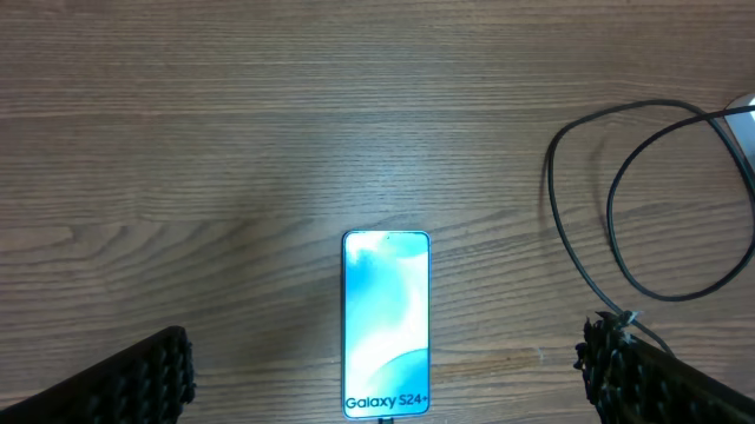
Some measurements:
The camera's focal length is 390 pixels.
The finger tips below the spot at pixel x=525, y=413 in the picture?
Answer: No.
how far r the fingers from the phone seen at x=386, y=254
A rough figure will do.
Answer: From the fingertips, the distance to the phone seen at x=386, y=254 comes to 23 centimeters.
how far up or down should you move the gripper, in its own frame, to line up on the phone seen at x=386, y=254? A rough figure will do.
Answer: In the gripper's own frame, the vertical correction needed to align with the phone seen at x=386, y=254 is 10 centimeters down.
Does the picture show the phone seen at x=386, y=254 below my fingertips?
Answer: No.
